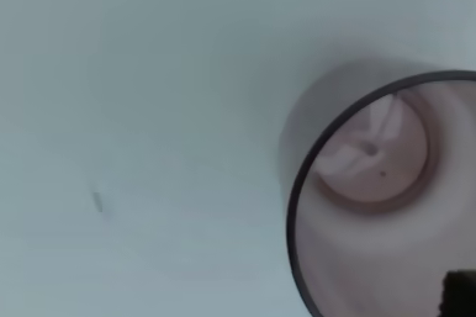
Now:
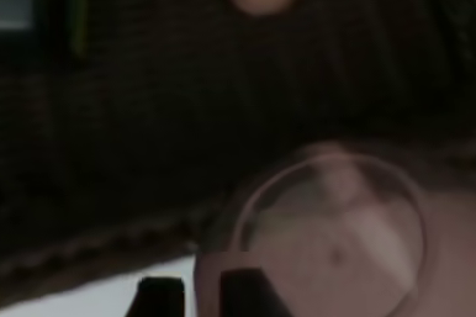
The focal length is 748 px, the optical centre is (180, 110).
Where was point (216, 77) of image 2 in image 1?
out of view
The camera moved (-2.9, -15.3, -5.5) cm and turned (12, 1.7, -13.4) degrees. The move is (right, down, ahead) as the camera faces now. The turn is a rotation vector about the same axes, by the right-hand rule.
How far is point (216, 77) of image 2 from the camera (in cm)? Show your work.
In image 1: out of view, so can't triangulate
Depth ≈ 32.4 cm
